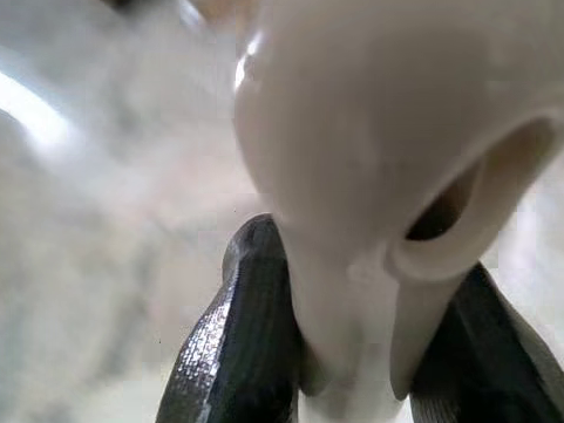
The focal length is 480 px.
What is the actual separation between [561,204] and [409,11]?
86.1 centimetres

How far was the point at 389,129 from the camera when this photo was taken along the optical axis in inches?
2.40

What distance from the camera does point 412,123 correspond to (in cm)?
6.1

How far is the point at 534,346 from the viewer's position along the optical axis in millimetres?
60

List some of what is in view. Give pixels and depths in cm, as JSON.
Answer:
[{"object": "broom handle", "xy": [405, 107], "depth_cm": 6.0}]

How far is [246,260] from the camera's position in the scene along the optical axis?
0.068 m

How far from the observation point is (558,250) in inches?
29.79

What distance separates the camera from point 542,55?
65 millimetres

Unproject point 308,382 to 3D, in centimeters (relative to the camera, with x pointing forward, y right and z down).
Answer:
(7.4, 0.4, 2.7)

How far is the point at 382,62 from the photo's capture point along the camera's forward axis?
60mm

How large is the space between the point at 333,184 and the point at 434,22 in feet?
0.080

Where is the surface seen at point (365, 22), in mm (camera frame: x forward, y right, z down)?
(60, 11, -24)

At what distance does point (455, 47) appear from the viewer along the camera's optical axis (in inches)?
2.33

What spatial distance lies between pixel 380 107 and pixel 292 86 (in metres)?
0.012
